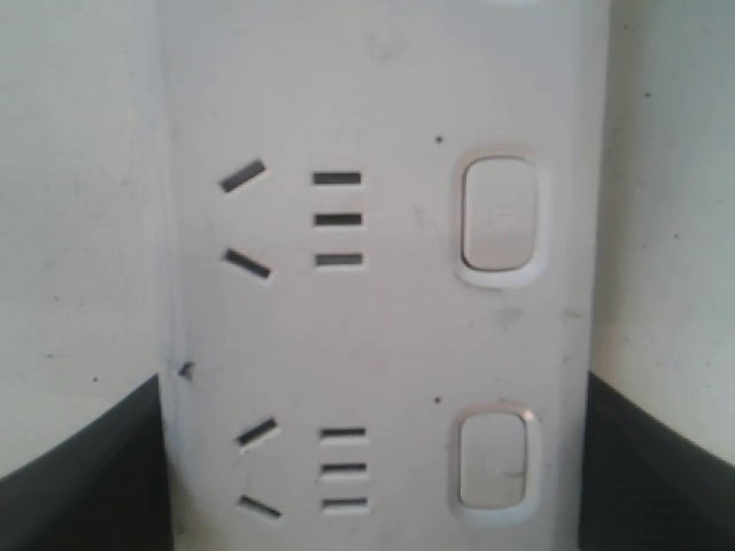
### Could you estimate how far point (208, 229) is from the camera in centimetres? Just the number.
8.2

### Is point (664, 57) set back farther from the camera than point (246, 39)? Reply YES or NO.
YES

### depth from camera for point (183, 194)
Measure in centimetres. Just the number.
8.1

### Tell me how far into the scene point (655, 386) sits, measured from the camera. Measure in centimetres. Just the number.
12.2

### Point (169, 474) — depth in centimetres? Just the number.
9.1

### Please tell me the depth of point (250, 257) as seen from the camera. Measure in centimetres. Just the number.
8.3

